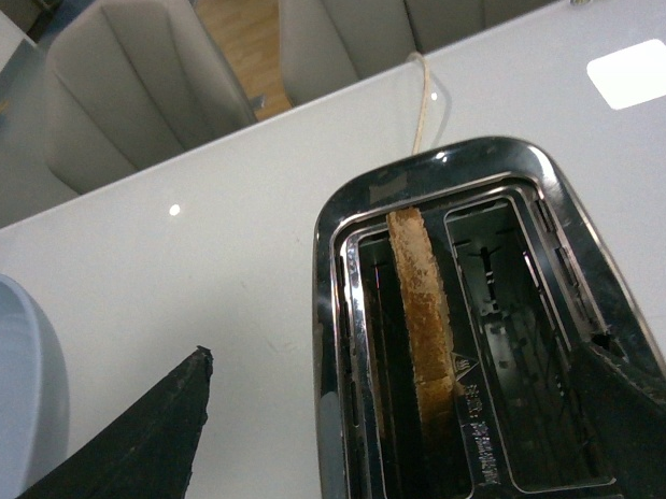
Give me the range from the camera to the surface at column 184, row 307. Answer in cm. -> 54.4 centimeters
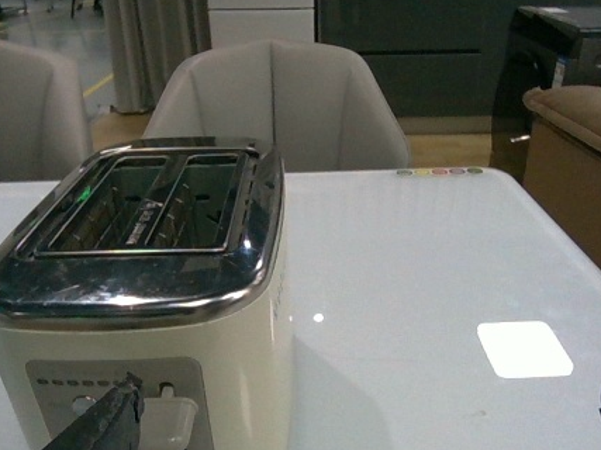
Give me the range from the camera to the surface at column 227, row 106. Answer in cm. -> 104.9 centimeters
